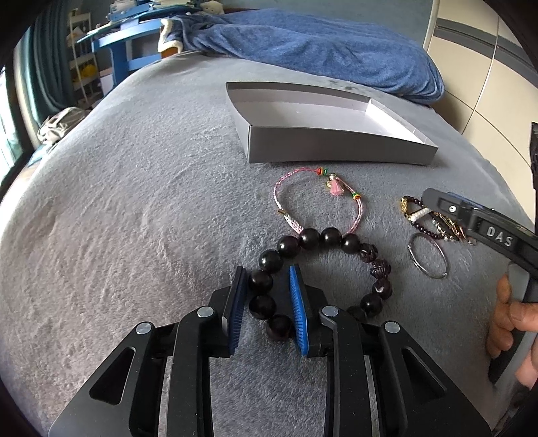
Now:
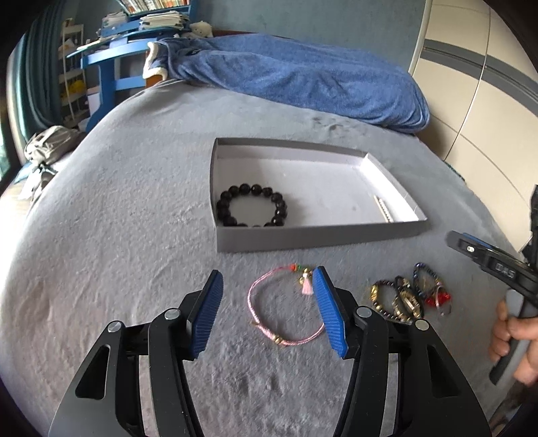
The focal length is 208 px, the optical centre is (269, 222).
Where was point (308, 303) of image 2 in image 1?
[338, 203]
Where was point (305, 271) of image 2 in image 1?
[331, 175]
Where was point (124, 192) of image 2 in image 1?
[147, 123]
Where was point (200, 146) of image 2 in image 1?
[222, 92]
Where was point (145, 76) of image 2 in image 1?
[160, 49]
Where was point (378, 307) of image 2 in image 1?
[409, 218]
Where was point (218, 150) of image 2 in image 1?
[239, 91]
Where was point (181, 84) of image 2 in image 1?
[197, 54]
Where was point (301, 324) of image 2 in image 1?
[332, 221]
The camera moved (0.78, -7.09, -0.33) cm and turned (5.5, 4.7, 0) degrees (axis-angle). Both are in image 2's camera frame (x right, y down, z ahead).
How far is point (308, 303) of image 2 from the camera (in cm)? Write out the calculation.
In image 1: (338, 203)
Lens distortion: too large to triangulate
Estimated depth ≈ 17.1 cm
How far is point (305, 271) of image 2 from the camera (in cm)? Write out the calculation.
In image 1: (331, 175)
Lens distortion: small
Without the rotation = (331, 175) rotated by (-5.5, -4.7, 0) degrees = (312, 196)
Parallax in y = 196 - 271 = -75 px
Pixels from centre = 196 - 222 = -26 px
Depth = (focal length · move down - pixels from centre · move ahead) / parallax = (208 · (-7.09) - (-26) · (-0.33)) / (-75) = (-1474.72 - 8.58) / (-75) = -1483.3 / (-75) = 19.8 cm
